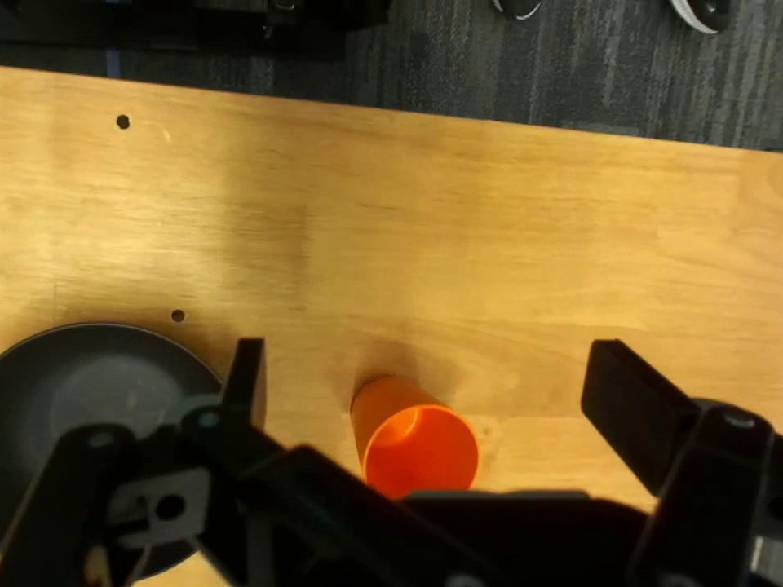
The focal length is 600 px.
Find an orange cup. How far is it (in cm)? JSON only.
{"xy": [414, 437], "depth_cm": 45.4}
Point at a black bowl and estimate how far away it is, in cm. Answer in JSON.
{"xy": [91, 373], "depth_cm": 41.3}
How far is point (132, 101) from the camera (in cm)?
38.4
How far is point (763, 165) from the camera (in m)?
0.46
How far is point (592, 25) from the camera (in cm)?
121.5
